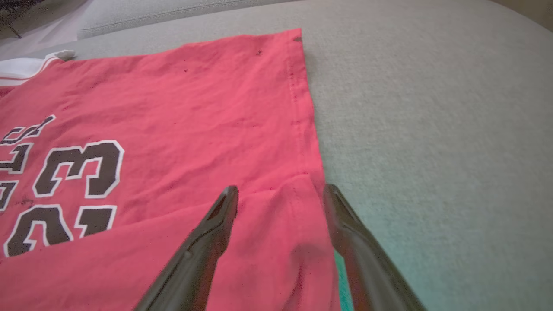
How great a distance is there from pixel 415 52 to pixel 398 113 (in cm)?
8.9

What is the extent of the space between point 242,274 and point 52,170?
0.550 feet

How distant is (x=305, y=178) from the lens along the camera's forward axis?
0.419ft

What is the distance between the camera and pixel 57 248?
124mm

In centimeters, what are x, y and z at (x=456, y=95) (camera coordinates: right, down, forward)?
(14.1, -4.6, 16.4)

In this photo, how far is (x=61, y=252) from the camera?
123 mm

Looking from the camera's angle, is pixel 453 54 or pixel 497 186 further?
pixel 453 54

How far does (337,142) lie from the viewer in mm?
153

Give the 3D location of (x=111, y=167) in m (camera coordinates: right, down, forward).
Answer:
(-0.117, 0.009, 0.151)

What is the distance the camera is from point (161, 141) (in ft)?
0.529

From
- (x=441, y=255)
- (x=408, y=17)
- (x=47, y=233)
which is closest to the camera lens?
(x=441, y=255)

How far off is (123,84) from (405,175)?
0.254 meters

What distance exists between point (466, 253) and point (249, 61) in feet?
0.671

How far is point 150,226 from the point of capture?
0.126 meters

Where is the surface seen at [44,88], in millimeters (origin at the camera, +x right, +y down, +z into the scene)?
(-239, -68, 211)

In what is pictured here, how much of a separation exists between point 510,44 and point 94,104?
15.76 inches

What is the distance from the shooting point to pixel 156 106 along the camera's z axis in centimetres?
18.3

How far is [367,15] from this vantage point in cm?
26.0

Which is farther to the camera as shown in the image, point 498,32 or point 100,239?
point 498,32

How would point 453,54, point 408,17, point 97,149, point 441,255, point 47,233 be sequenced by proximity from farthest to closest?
point 408,17, point 453,54, point 97,149, point 47,233, point 441,255

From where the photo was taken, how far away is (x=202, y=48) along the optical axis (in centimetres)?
20.8

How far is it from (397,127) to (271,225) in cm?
11.2

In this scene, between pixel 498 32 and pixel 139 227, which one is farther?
pixel 498 32
